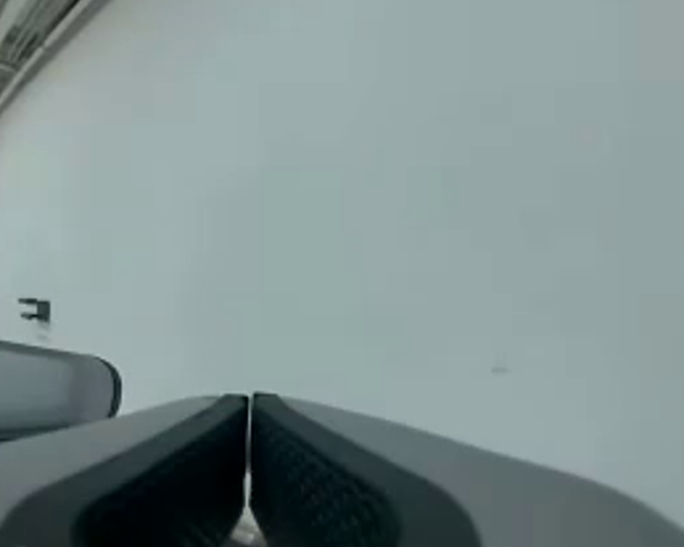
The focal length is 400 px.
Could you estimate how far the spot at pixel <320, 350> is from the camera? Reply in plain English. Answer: 0.79 m.
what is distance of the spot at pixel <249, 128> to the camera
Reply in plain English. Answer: Roughly 0.90 m.
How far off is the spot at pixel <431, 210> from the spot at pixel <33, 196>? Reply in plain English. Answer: Around 2.08 m, point to point.
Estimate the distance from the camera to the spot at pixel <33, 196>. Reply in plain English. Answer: That's 1.70 m.
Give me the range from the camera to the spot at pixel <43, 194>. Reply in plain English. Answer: It's about 1.61 m away.
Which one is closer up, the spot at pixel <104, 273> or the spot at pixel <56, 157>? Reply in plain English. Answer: The spot at pixel <104, 273> is closer to the camera.
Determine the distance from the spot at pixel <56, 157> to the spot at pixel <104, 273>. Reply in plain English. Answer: 0.83 m
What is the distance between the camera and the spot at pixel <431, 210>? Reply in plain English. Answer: Roughly 0.68 m from the viewpoint.
